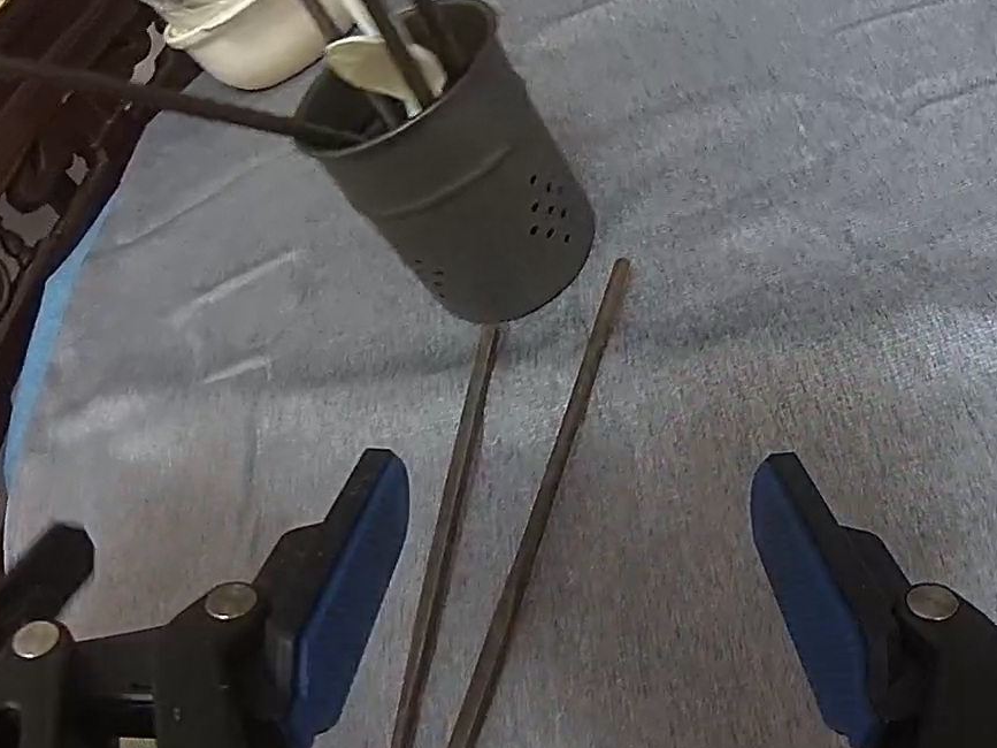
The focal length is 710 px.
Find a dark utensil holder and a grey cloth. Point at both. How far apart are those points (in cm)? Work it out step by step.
Dark utensil holder: at (469, 188), depth ≈ 22.4 cm
Grey cloth: at (980, 214), depth ≈ 22.1 cm
Difference in the image plane ≈ 17.7 cm
Depth difference = 22.4 − 22.1 = 0.3 cm
Distance = √(difference in the image plane² + depth difference²) = √(17.7² + 0.3²) = 17.7 cm
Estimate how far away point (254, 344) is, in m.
0.322
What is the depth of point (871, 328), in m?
0.213
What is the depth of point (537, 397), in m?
0.244
